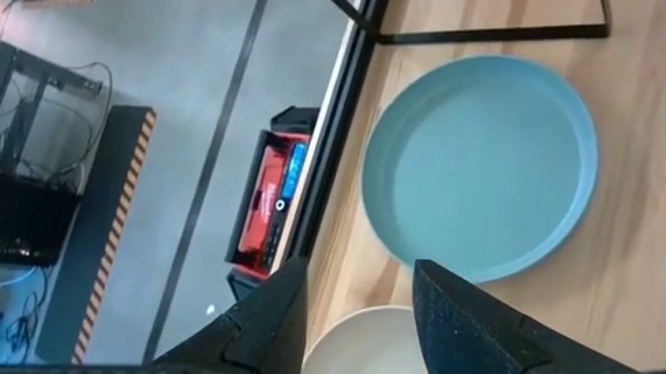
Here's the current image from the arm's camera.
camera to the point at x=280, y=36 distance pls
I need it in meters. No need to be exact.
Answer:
1.91m
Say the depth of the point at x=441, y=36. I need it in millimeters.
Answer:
417mm
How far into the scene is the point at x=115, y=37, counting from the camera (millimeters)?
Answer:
2837mm
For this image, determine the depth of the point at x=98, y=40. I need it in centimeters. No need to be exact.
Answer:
297cm
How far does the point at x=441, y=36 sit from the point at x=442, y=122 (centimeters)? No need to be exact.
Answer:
9cm
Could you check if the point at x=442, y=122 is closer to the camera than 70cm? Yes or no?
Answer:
yes
